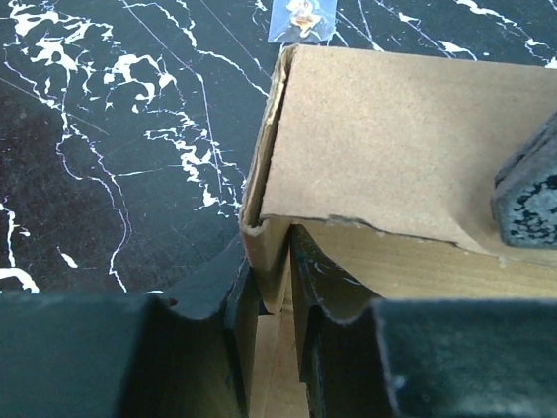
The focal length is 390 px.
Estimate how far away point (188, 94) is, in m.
0.211
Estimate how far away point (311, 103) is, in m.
0.091
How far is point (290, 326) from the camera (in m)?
0.152
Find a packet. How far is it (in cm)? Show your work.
Position in the image: (303, 7)
Opposite edges: (272, 8), (335, 11)
Size in the image = √((335 - 272)² + (11 - 8)²) = 63 px
Real size ≈ 3.9 cm
Distance = focal length · real size / size in the image = 390 · 3.9 / 63 = 24.1 cm
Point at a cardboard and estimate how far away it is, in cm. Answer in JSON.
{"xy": [382, 141], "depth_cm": 8.5}
